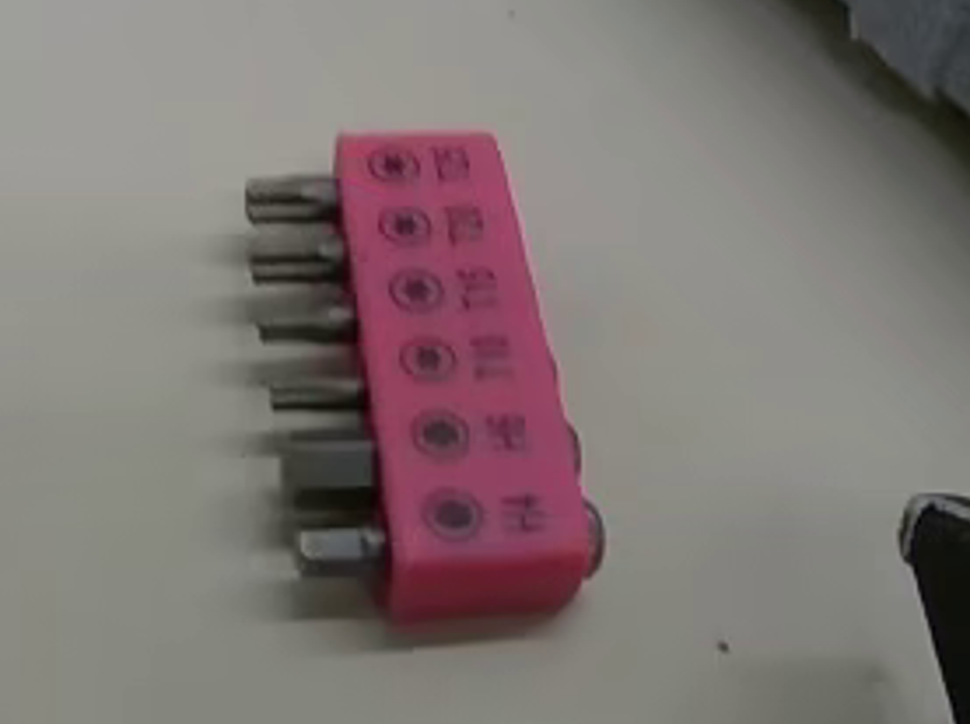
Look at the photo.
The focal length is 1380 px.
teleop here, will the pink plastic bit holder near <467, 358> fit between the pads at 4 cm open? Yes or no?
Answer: yes
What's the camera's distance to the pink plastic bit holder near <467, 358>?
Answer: roughly 110 mm
